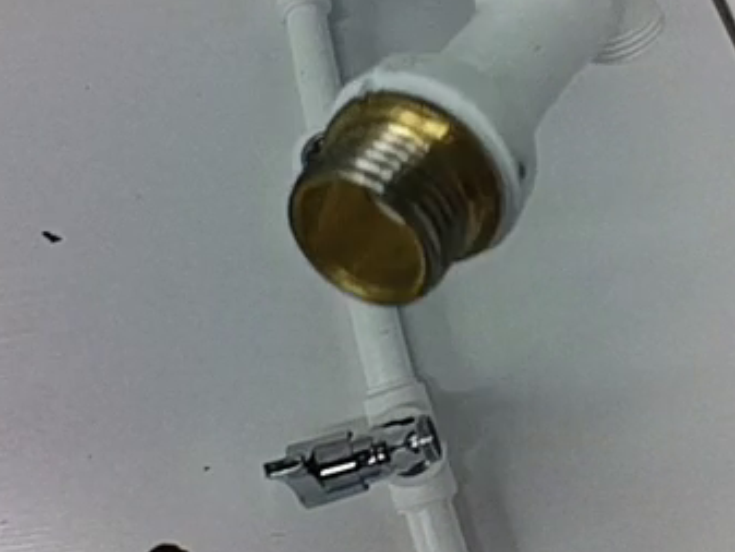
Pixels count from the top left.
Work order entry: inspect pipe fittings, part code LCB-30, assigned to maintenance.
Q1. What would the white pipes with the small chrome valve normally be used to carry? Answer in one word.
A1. Water

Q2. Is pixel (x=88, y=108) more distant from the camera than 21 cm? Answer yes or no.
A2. Yes

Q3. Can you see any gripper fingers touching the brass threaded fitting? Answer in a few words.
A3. No, no fingers in view

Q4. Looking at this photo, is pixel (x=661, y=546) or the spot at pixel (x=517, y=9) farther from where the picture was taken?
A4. pixel (x=661, y=546)

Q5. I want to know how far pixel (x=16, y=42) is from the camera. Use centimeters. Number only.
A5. 41.3

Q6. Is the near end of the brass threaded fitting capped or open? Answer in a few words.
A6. Open, with nothing covering it

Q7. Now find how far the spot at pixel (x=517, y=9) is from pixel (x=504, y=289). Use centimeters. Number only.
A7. 34.3

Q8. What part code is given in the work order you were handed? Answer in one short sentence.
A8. The part code is LCB-30.

